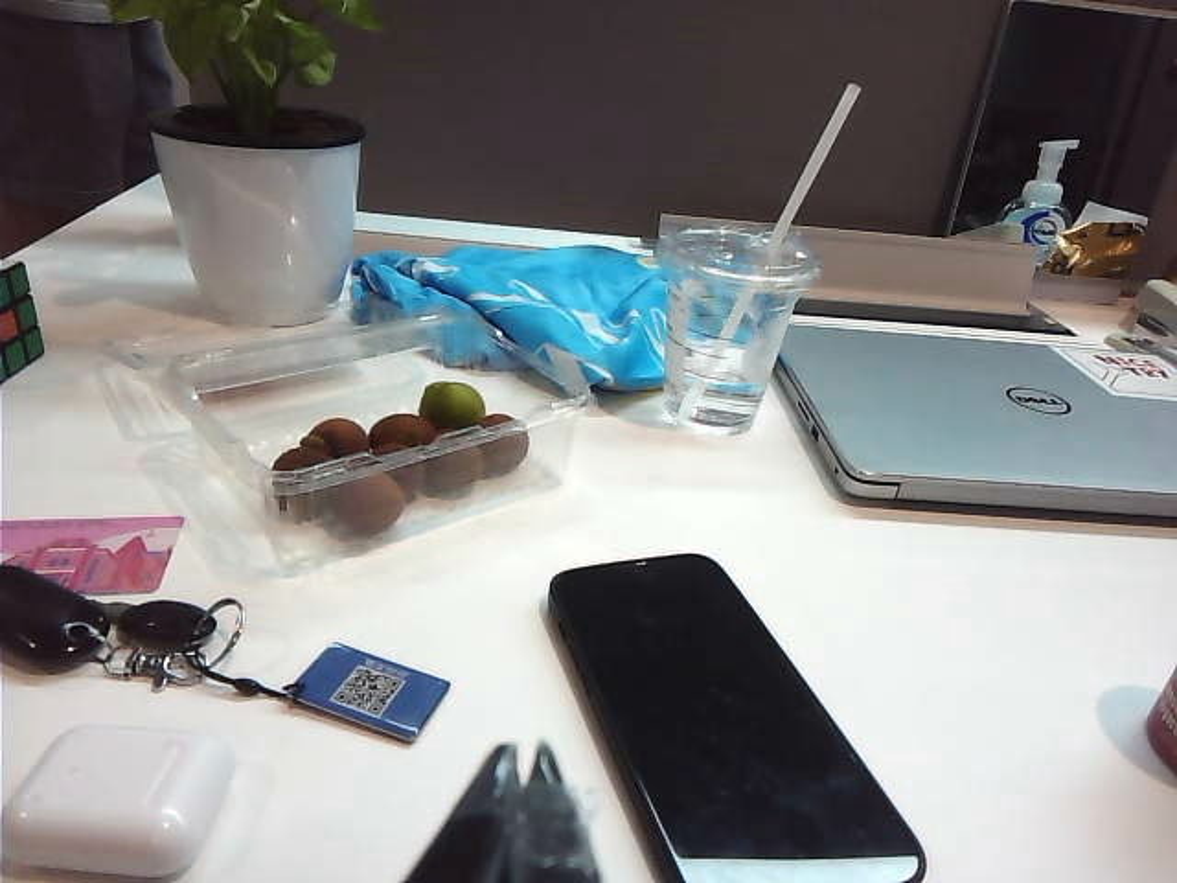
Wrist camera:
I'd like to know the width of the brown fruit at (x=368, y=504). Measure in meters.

0.031

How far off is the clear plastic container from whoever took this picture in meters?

0.489

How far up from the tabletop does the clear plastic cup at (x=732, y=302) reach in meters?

0.108

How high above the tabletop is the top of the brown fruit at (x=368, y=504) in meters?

0.042

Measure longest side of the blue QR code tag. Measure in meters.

0.050

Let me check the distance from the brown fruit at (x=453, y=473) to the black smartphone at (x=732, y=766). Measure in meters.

0.179

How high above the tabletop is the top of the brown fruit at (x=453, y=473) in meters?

0.042

